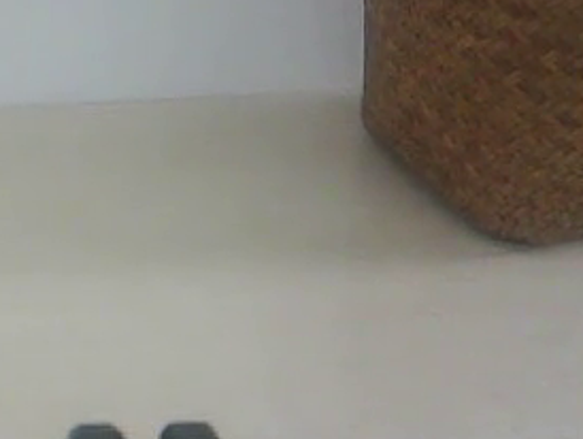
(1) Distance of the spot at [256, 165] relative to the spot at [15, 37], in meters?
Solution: ~0.176 m.
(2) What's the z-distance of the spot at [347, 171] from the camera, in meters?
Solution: ~0.606 m.
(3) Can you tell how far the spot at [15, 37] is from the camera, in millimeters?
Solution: ~643 mm.
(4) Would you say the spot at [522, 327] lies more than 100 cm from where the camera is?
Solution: No.
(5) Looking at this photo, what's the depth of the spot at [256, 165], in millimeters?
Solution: ~608 mm.
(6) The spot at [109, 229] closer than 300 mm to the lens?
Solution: No.
